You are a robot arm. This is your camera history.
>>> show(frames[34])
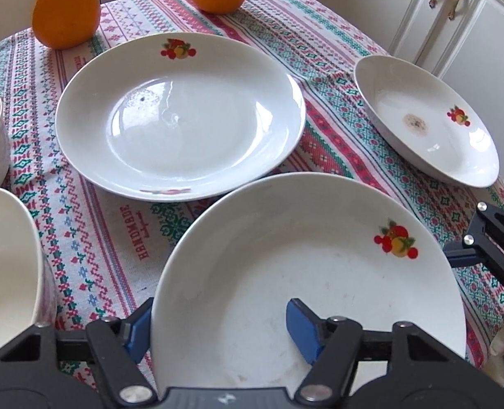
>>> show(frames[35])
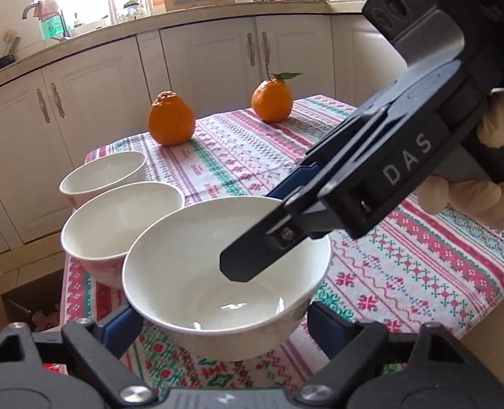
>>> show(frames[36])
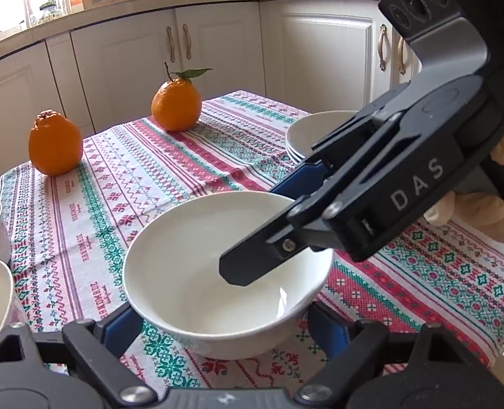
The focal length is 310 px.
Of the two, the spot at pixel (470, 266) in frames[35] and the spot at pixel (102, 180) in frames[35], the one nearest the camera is the spot at pixel (470, 266) in frames[35].
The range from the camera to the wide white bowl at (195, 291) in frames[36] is 175 mm.
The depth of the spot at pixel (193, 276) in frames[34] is 142 mm.
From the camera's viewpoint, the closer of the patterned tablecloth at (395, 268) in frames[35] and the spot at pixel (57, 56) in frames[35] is the patterned tablecloth at (395, 268) in frames[35].
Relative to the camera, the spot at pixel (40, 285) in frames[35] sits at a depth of 577 mm.
